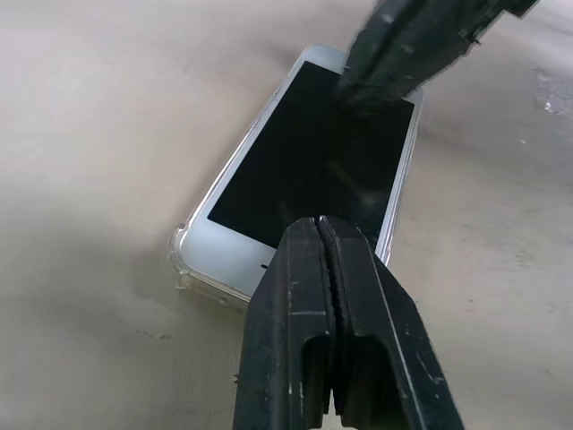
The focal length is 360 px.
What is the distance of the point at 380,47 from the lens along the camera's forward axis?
11.3 cm

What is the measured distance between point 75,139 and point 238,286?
0.249 feet

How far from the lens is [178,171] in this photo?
0.117 metres

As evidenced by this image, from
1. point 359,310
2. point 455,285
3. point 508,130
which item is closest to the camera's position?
point 359,310

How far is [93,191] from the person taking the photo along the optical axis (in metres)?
0.108

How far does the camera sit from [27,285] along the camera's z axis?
9.0 centimetres

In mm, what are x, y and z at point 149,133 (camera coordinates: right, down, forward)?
(-48, -29, 124)

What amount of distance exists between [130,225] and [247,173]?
40 millimetres

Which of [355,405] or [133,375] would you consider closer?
[355,405]

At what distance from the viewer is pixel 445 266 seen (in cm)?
11.7

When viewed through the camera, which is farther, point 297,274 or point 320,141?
point 320,141

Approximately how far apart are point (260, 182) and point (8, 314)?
76 millimetres

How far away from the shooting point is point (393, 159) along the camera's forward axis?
0.131 meters

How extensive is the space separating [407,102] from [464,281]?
0.250 ft

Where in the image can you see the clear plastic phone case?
(181, 263)

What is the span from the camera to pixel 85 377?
0.082 metres

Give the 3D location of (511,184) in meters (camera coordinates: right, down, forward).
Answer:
(0.094, -0.013, 0.145)

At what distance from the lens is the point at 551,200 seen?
0.144 metres
